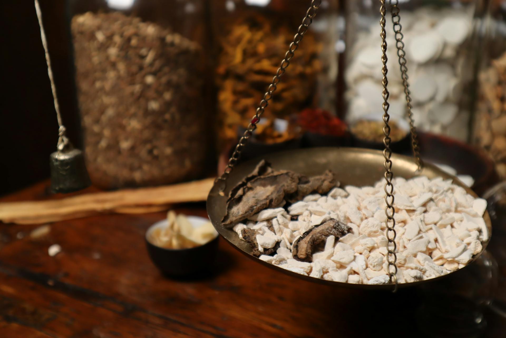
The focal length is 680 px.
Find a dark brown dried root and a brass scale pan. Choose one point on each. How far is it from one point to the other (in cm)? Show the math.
Dark brown dried root: at (272, 191), depth ≈ 54.9 cm
Brass scale pan: at (346, 173), depth ≈ 60.0 cm
Gap in the image plane ≈ 6.8 cm
Depth gap = 60.0 - 54.9 = 5.1 cm
Distance = √(gap in the image plane² + depth gap²) = √(6.8² + 5.1²) = 8.5 cm
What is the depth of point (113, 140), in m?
0.778
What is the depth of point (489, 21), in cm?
77.4
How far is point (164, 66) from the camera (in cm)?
75.7
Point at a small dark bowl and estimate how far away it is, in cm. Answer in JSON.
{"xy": [181, 256], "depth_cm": 61.8}
